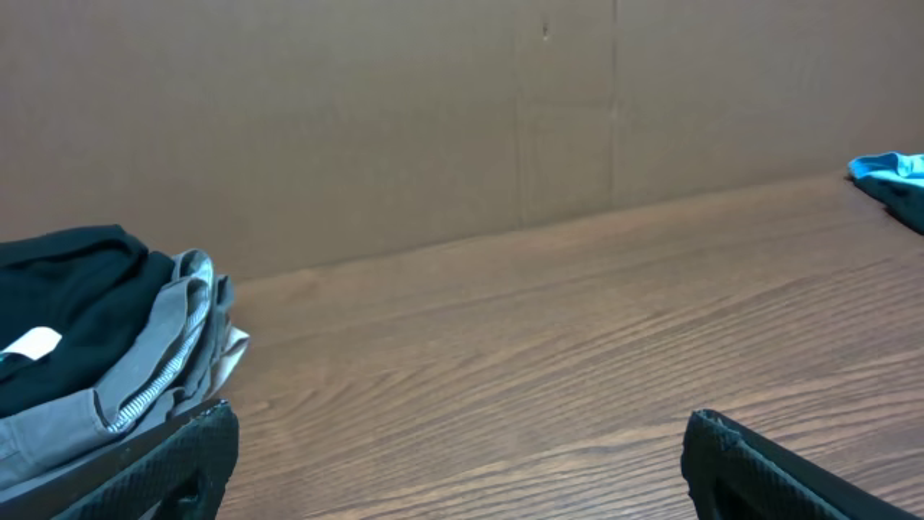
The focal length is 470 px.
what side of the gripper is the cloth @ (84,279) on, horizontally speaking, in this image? left
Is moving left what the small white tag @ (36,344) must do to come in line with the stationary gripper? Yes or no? no
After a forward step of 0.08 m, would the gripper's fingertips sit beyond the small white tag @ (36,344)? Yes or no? no
